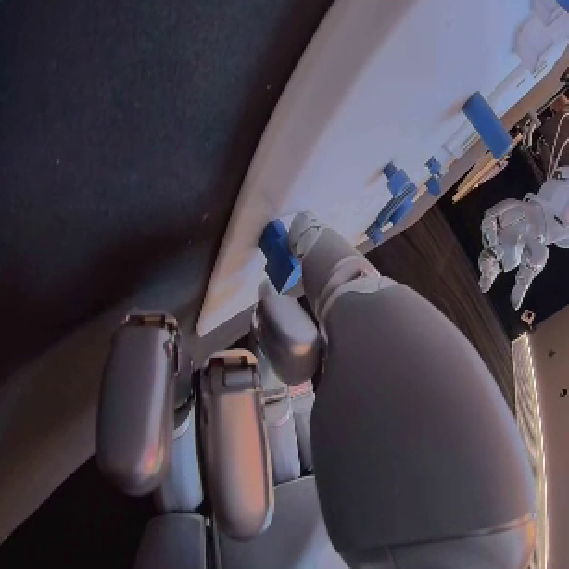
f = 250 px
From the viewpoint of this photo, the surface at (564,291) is 62 inches away.
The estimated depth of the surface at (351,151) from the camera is 4 inches.
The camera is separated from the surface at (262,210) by 4 inches.
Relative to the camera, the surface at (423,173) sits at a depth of 10 inches.
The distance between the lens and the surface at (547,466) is 34 inches.
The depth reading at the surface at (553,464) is 32 inches.
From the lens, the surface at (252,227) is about 5 inches away.
